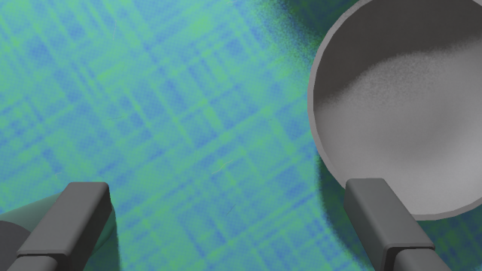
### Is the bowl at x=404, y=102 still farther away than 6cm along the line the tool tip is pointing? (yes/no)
Yes.

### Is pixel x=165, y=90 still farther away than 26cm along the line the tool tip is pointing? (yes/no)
No.

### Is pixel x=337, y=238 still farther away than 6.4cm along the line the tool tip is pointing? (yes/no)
Yes.

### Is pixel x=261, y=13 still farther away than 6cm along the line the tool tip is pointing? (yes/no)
Yes.

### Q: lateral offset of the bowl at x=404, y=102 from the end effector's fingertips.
10cm right.

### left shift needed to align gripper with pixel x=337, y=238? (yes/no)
No.

